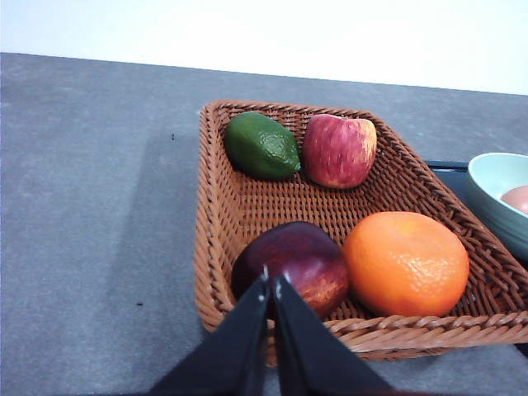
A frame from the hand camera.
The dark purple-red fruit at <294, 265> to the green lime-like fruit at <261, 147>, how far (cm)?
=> approximately 16.8cm
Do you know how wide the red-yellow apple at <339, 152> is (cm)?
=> approximately 6.8cm
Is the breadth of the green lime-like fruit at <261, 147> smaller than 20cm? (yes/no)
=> yes
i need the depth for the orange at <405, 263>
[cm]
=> approximately 21.5cm
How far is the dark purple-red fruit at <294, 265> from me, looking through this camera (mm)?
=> approximately 200mm
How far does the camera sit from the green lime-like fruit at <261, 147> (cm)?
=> approximately 34.5cm
